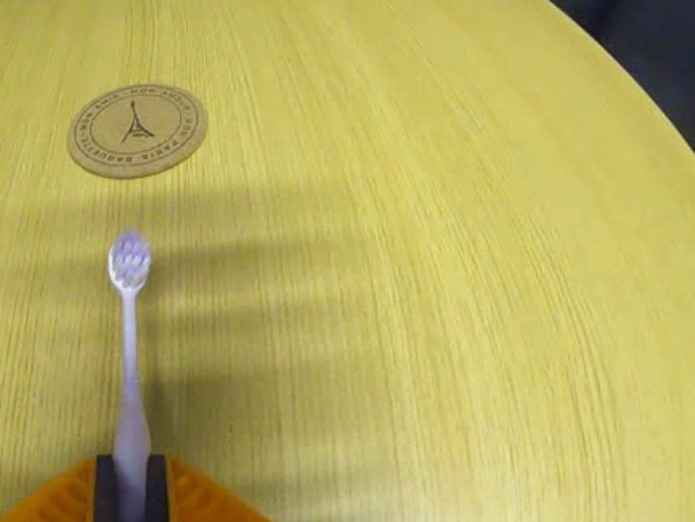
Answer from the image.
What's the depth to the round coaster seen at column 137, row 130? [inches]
11.2 in.

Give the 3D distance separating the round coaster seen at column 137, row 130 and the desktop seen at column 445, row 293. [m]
About 0.207 m.

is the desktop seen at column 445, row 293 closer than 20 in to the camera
yes

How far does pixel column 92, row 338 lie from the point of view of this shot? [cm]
Around 21.3 cm.

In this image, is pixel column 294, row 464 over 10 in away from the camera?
no

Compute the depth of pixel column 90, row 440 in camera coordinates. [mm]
About 187 mm from the camera.

